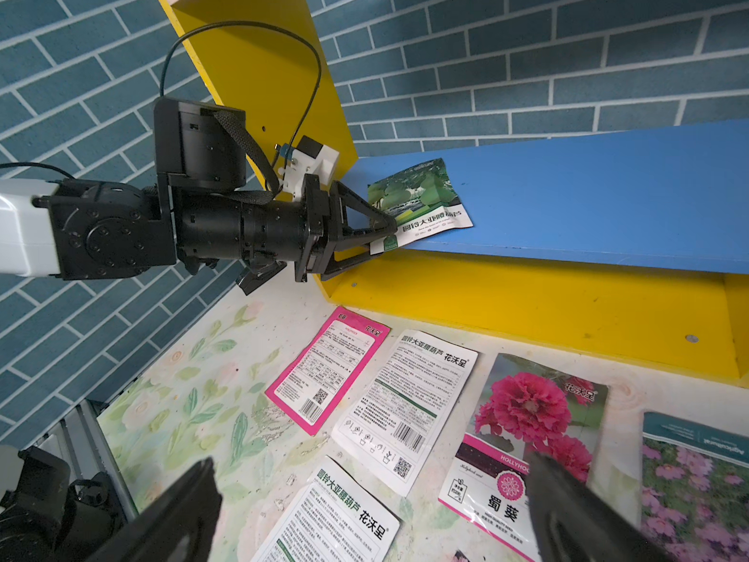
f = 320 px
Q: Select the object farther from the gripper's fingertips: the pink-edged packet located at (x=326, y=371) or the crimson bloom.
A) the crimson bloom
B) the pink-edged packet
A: B)
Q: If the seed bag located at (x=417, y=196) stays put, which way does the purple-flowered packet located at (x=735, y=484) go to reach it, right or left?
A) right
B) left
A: B)
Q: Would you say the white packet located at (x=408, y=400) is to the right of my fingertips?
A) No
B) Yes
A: B)
